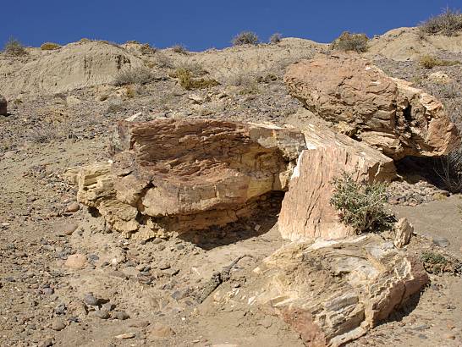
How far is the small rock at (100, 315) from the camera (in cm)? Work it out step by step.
Opposite edges: (93, 312), (110, 316)
True span ~ 15.9 cm
Apparent span = sqrt((110 - 93)**2 + (316 - 312)**2) = 17 px
Focal length ~ 500 px
Depth = focal length * true span / apparent span = 500 * 15.9 / 17 = 467.6 cm
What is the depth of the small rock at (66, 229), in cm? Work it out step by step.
Opposite edges: (55, 230), (77, 227)
True span ~ 29.0 cm
Apparent span = sqrt((77 - 55)**2 + (230 - 227)**2) = 22 px
Depth = focal length * true span / apparent span = 500 * 29.0 / 22 = 659.1 cm
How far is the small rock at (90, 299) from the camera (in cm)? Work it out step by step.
Opposite edges: (83, 299), (98, 299)
True span ~ 15.0 cm
Apparent span = 98 - 83 = 15 px
Depth = focal length * true span / apparent span = 500 * 15.0 / 15 = 500.0 cm
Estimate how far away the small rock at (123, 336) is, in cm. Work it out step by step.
Opposite edges: (115, 338), (135, 334)
True span ~ 17.2 cm
Apparent span = sqrt((135 - 115)**2 + (338 - 334)**2) = 20 px
Depth = focal length * true span / apparent span = 500 * 17.2 / 20 = 430.0 cm
